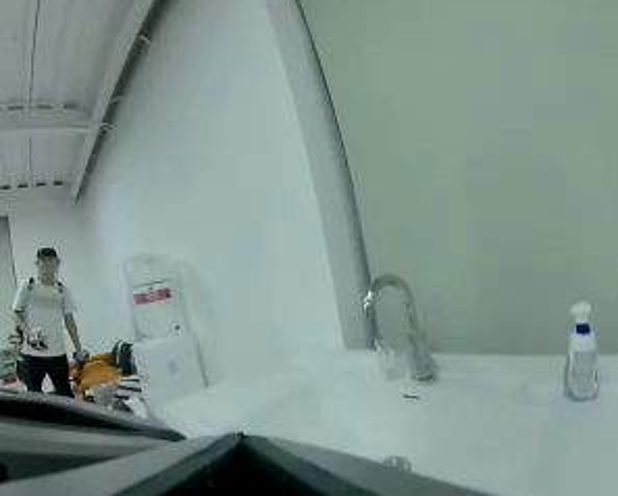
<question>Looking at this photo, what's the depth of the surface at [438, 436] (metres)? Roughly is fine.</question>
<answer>0.58 metres</answer>
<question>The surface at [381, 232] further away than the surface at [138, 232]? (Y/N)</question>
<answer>N</answer>
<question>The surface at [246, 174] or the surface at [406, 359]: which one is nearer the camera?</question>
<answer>the surface at [406, 359]</answer>
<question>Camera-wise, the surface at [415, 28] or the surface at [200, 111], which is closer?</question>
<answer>the surface at [415, 28]</answer>
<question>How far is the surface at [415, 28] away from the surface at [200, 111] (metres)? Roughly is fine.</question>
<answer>0.98 metres</answer>
